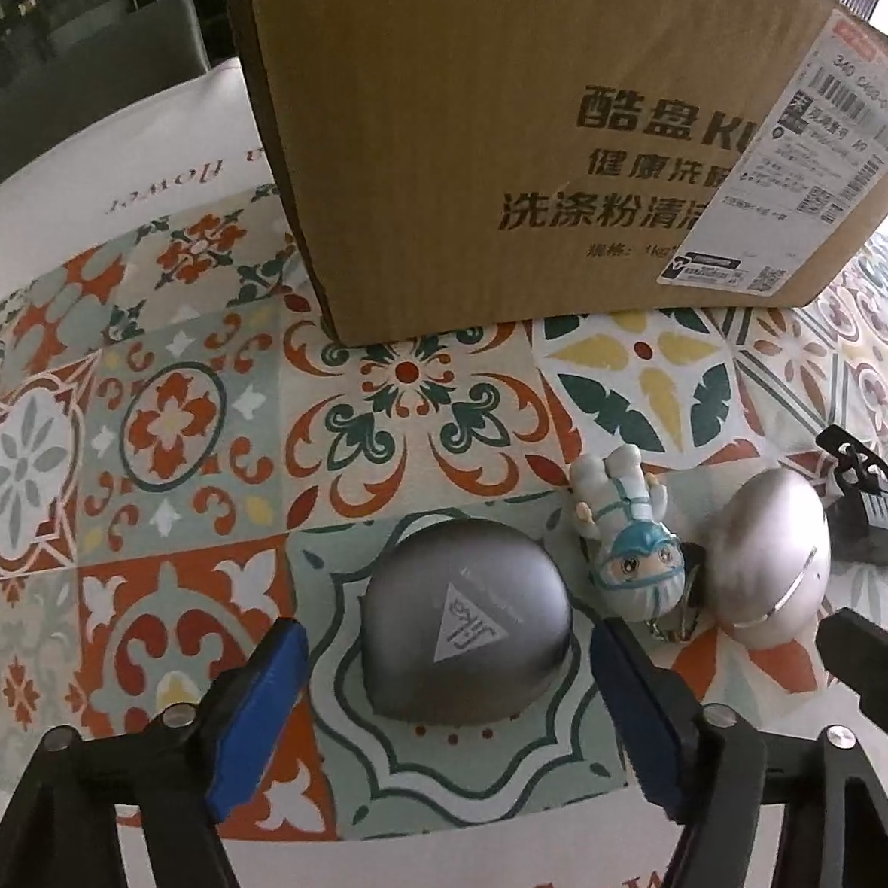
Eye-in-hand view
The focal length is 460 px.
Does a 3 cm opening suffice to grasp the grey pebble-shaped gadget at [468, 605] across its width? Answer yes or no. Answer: No
